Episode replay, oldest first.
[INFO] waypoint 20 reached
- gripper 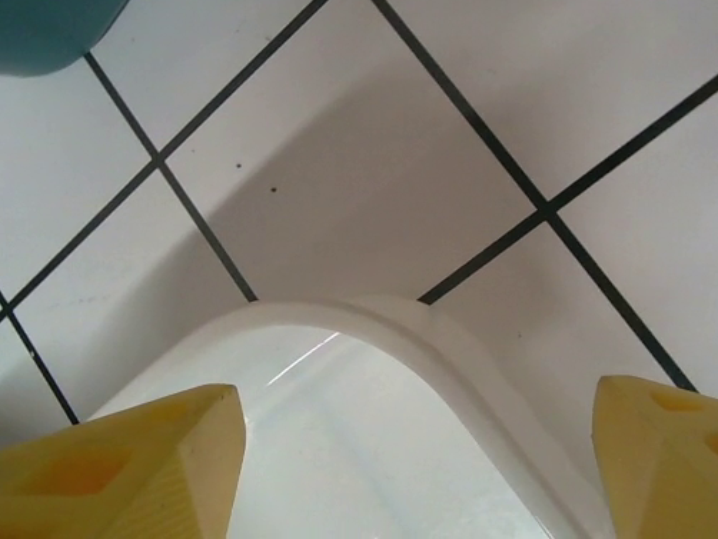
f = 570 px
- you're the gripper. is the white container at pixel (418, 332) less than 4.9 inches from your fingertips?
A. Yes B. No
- A
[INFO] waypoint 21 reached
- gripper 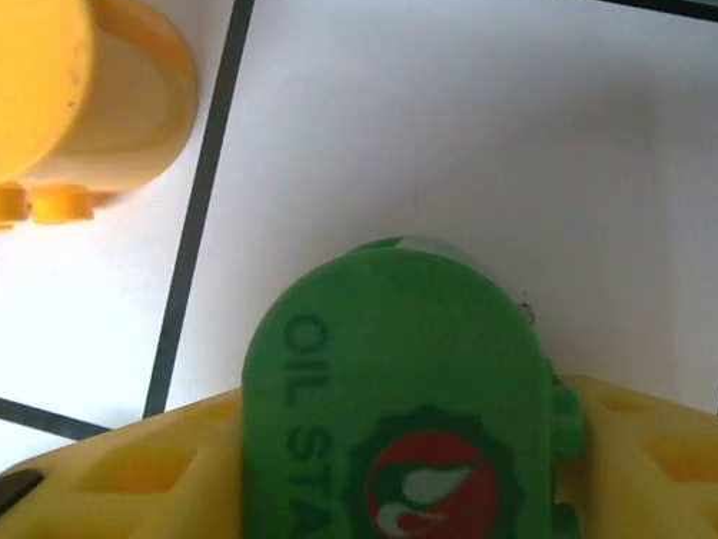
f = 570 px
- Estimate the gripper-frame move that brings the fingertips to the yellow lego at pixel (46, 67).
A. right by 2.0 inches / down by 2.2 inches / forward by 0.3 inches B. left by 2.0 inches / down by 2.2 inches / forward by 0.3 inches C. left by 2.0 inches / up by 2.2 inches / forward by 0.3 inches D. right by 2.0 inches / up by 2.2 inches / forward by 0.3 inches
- C
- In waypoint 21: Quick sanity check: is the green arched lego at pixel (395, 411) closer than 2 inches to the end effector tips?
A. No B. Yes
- B
